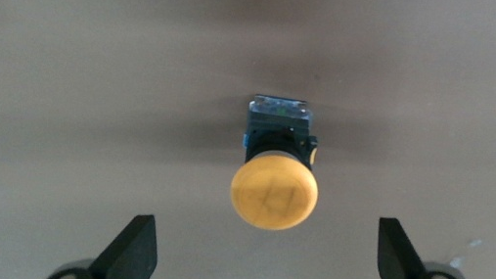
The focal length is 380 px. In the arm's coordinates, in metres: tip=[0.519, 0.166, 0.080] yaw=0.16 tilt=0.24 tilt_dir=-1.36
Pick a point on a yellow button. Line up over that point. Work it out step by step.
Yellow button: at (272, 188)
Going straight down, the gripper lands at: (271, 218)
Error right in the picture ≈ 0.001 m
Error up in the picture ≈ 0.016 m
Picture right, in the arm's axes = (cos(yaw), sin(yaw)) = (cos(0.16), sin(0.16)) = (0.987, 0.159)
Picture up, in the arm's axes = (-sin(yaw), cos(yaw)) = (-0.159, 0.987)
Move = error right * picture right + error up * picture up = 0.001 * (0.987, 0.159) + 0.016 * (-0.159, 0.987) = (-0.002, 0.016) m
Target = tip + move = (0.519, 0.166) + (-0.002, 0.016) = (0.517, 0.182) m
Length of the move = sqrt((-0.002)^2 + 0.016^2) = 0.016 m
Lined up before moving (within 0.02 m)? 0.016 < 0.02, so yes
